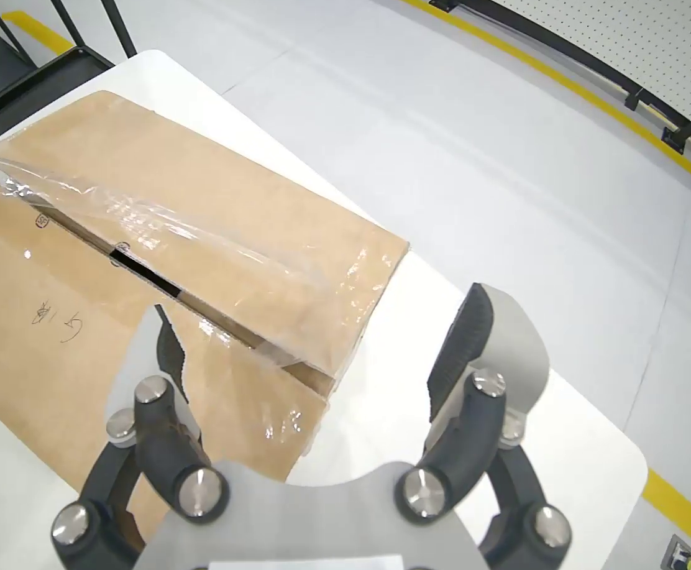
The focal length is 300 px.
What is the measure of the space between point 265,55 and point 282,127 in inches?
19.15

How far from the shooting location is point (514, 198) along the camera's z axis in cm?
123.7

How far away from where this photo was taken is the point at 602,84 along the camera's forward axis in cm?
158.7

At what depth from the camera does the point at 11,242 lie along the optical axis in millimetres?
179

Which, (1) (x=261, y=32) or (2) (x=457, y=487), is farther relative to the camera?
(1) (x=261, y=32)

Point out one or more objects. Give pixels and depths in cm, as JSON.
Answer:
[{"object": "box", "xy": [92, 258], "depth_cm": 18.1}]

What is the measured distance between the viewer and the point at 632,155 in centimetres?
141.7

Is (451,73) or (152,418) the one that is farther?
(451,73)

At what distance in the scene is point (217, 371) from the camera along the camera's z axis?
0.555 ft

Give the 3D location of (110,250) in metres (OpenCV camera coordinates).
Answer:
(-0.155, -0.022, 0.184)

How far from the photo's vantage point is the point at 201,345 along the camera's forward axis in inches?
6.80

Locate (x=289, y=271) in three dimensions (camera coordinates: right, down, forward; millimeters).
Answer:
(-38, -8, 196)

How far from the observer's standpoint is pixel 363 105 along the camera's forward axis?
1.328m

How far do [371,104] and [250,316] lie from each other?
4.757 ft

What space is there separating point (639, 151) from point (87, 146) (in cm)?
214.1

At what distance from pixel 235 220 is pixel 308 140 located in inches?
44.27

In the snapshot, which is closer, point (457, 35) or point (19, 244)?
point (19, 244)

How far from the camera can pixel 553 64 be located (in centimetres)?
159.9
